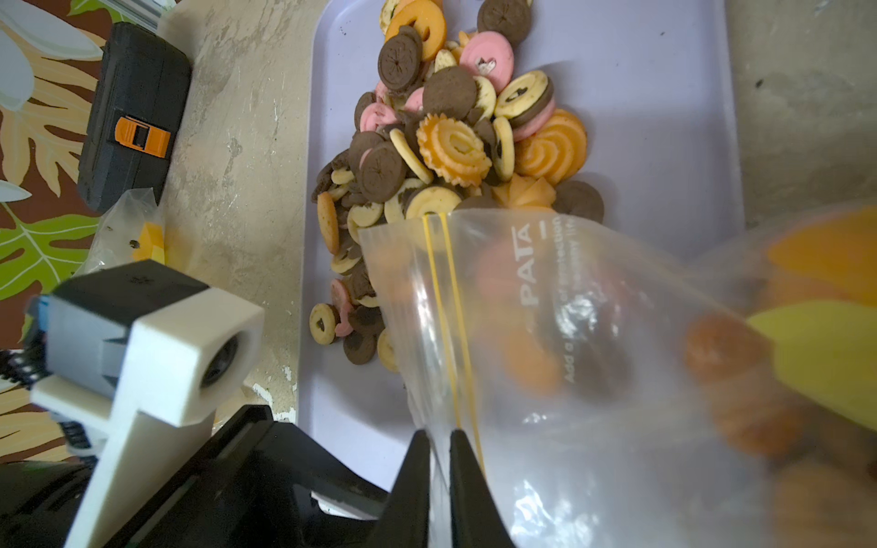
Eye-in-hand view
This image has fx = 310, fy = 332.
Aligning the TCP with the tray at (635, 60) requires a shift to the right.
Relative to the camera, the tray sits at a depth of fifteen centimetres.
